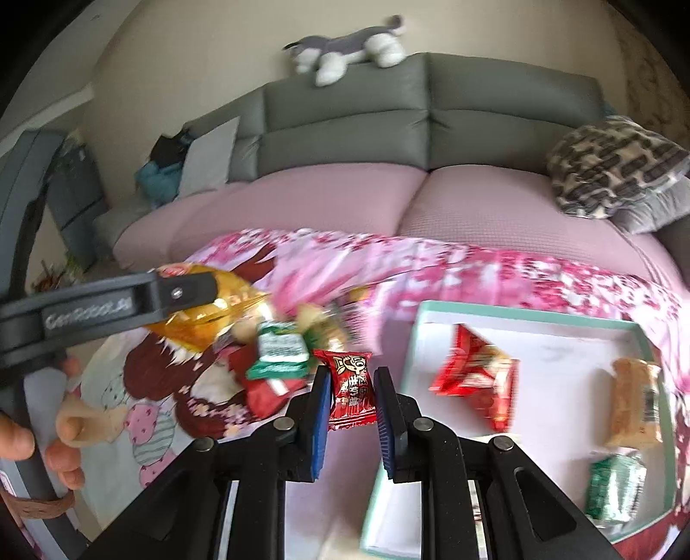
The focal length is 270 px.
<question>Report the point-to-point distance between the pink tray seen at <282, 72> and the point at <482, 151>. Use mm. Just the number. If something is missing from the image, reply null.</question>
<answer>null</answer>
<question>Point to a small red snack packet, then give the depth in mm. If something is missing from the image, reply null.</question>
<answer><352, 387>, 116 millimeters</answer>
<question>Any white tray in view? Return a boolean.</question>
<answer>True</answer>
